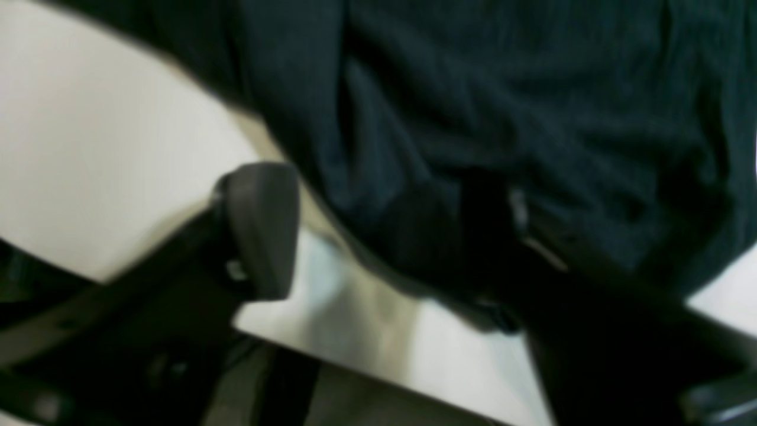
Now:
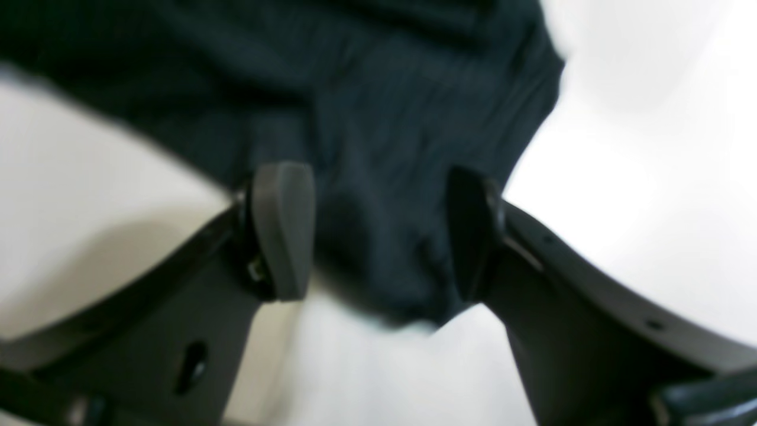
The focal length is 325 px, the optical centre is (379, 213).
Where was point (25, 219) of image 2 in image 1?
[200, 145]
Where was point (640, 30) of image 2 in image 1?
out of view
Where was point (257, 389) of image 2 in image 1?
[467, 338]
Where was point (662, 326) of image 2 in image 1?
on the gripper
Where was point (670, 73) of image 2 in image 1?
out of view
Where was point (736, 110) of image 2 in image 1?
out of view
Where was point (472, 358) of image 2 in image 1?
[747, 307]
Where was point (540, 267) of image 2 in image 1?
on the gripper
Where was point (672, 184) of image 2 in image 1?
out of view
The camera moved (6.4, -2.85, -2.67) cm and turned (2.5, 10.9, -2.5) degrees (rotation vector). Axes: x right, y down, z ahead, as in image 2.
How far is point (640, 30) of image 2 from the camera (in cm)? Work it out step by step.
In image 1: out of view, so can't triangulate
Estimated depth ≈ 22.4 cm
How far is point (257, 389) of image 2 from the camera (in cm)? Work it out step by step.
In image 1: (467, 338)
Lens distortion: small
Corrected for the turn = (467, 338) rotated by (-2.5, -10.9, 2.5) degrees = (398, 353)
Disparity in x = 398 - 257 = 141 px
Pixels from centre = 398 - 379 = 19 px
Depth = (focal length · move right - pixels from centre · move ahead) / disparity = (325 · 6.4 - 19 · (-2.67)) / 141 = (2080 - (-50.73)) / 141 = 2130.73 / 141 = 15.1 cm
